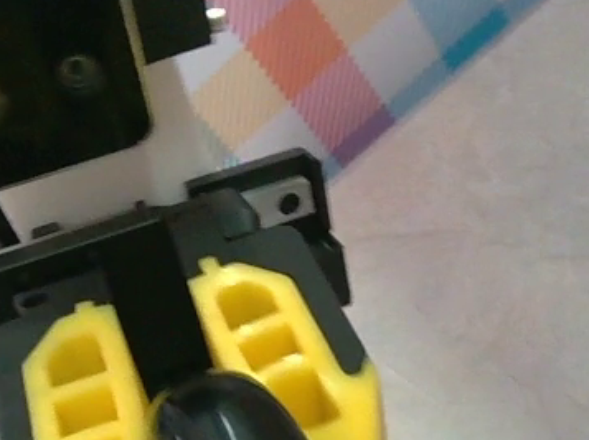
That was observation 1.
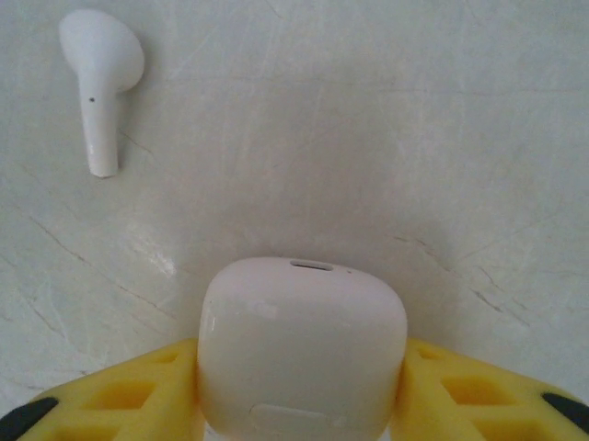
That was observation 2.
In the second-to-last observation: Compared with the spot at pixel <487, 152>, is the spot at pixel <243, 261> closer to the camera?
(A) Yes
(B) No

A

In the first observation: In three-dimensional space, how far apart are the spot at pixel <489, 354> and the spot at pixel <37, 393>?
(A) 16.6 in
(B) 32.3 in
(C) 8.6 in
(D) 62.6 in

A

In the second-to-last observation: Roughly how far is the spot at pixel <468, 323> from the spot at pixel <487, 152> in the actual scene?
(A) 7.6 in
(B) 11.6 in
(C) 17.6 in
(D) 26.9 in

A

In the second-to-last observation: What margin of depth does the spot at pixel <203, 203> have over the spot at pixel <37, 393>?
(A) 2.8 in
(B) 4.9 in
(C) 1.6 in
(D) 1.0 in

C

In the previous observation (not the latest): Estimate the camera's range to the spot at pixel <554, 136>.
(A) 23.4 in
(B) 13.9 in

A

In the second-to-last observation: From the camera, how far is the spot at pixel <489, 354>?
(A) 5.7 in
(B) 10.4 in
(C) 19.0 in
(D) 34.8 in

C

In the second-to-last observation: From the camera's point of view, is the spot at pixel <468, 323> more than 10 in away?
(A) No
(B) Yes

B

